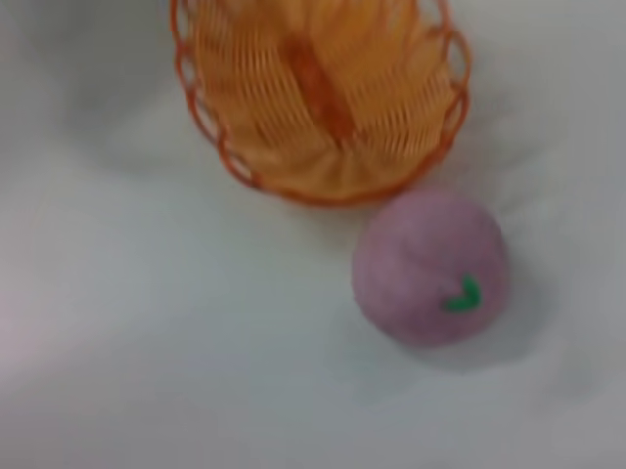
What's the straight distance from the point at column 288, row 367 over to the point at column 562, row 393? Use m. 0.112
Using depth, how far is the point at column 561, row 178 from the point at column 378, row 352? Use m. 0.116
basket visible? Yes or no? yes
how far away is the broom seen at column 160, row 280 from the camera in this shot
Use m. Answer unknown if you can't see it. unknown
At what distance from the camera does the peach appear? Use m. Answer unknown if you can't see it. 0.219
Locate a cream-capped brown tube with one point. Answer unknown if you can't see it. unknown
